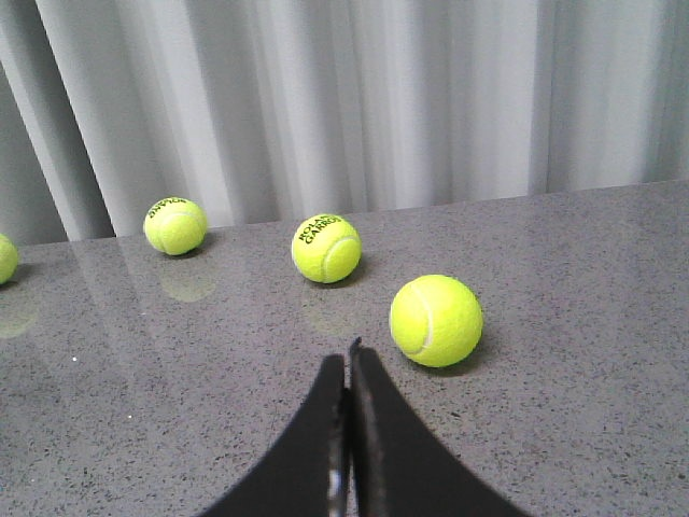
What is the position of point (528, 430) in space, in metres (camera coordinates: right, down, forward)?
(0.116, 0.114, 0.331)

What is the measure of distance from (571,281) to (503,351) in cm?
12.3

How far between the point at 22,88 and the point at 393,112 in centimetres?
44.2

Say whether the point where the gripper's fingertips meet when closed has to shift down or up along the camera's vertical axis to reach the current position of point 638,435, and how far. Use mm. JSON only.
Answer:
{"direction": "down", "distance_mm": 81}

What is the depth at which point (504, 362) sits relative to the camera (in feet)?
1.27

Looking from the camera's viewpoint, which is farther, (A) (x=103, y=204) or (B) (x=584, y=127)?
(A) (x=103, y=204)

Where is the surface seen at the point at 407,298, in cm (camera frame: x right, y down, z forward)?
(4.8, 3.8, 37.9)

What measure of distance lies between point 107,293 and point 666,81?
67.7cm

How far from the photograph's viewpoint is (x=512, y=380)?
371 mm

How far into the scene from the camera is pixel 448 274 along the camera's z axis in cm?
51.5

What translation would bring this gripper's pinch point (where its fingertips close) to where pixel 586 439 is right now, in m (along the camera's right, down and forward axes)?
(0.143, 0.084, 0.202)

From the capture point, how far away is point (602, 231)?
55.8 centimetres

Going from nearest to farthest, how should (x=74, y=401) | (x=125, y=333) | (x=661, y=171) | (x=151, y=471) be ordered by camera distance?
(x=151, y=471), (x=74, y=401), (x=125, y=333), (x=661, y=171)

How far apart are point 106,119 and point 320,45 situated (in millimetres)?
277

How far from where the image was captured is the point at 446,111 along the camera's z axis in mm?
656

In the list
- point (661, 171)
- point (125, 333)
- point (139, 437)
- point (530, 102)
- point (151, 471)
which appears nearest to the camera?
point (151, 471)

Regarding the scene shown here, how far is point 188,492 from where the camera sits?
1.048 feet

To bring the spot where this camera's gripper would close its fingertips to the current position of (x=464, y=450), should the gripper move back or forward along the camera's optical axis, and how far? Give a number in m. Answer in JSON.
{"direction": "forward", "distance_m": 0.206}

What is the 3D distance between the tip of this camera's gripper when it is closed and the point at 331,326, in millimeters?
344

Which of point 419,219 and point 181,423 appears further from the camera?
point 419,219

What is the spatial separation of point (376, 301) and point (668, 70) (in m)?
0.45

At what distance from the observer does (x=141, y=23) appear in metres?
0.61

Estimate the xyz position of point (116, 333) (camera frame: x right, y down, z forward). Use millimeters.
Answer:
(-206, 80, 490)

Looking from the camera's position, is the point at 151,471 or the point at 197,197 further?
the point at 197,197

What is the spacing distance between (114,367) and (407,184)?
0.40 metres

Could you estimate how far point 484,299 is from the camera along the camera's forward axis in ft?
1.53

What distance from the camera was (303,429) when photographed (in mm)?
82
